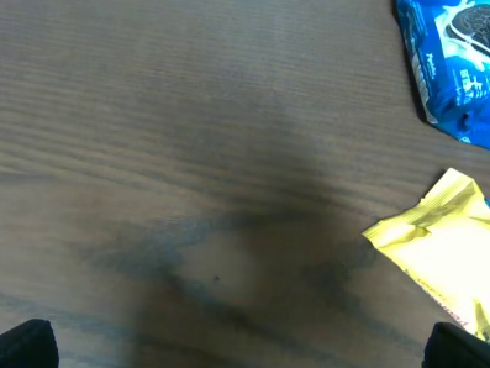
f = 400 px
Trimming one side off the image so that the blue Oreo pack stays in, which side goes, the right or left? left
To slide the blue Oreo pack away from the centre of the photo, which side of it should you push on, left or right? left
